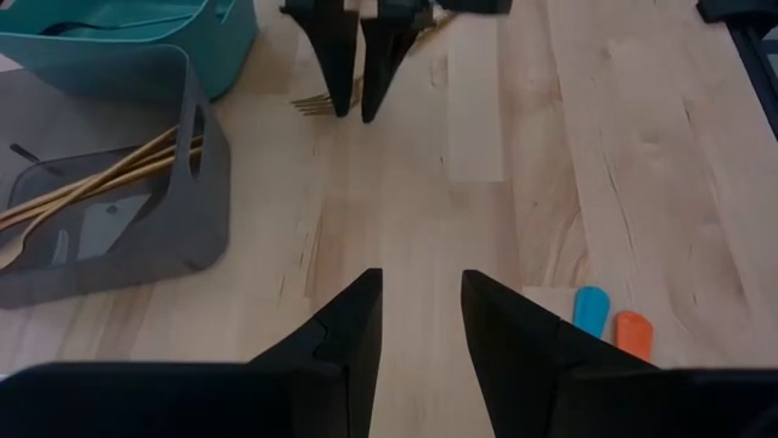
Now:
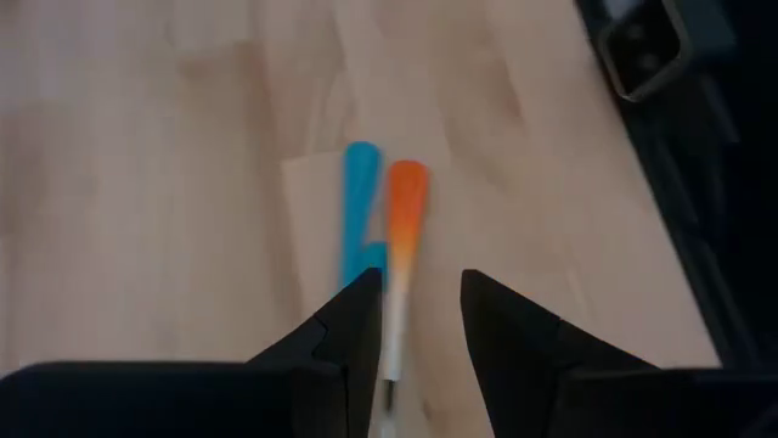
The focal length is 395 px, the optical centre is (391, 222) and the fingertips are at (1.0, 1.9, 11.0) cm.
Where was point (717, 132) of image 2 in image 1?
out of view
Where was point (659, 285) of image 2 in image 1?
out of view
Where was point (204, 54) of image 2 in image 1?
[467, 184]
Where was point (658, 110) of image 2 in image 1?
out of view
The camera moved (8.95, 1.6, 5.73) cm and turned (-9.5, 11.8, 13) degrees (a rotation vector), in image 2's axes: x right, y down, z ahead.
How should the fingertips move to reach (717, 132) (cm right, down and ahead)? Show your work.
Match in image 1: out of view, so can't triangulate
Depth by eye ≈ 19.3 cm
Right of the camera ≈ 16.2 cm
Down from the camera ≈ -4.5 cm
From the fingertips = (right, down, depth) - fingertips = (16.2, -4.5, 19.3) - (1.0, 1.9, 11.0) = (15.2, -6.4, 8.3) cm
Between the fingers? no
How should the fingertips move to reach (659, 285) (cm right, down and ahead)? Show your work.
Match in image 1: out of view, so can't triangulate
Depth by eye ≈ 19.7 cm
Right of the camera = (x - centre x) × depth / focal length = (659 - 391) × 19.7 / 395 = 13.4 cm
Down from the camera = (y - centre y) × depth / focal length = (285 - 222) × 19.7 / 395 = 3.1 cm
From the fingertips = (right, down, depth) - fingertips = (13.4, 3.1, 19.7) - (1.0, 1.9, 11.0) = (12.4, 1.2, 8.7) cm
Between the fingers? no
